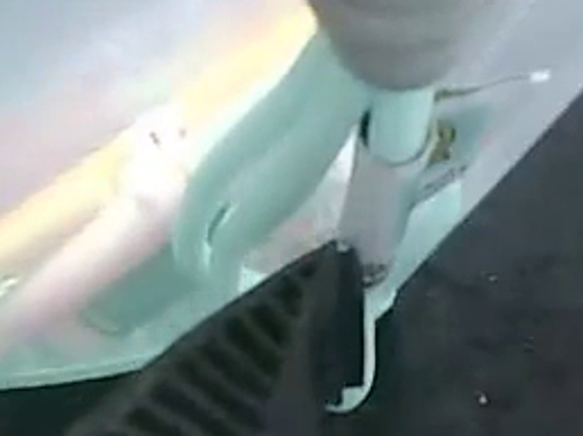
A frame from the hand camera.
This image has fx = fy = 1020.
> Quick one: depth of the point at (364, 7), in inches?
That's 3.7 inches.
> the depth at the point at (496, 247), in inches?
Estimated at 10.8 inches.
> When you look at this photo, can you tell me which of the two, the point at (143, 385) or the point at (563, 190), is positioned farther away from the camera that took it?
The point at (563, 190).
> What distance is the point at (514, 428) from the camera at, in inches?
Looks like 9.6 inches.
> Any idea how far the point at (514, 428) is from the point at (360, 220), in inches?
About 5.0 inches, straight-line.
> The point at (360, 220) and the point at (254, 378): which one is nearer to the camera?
The nearer one is the point at (254, 378).
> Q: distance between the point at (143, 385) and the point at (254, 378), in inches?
0.4 inches
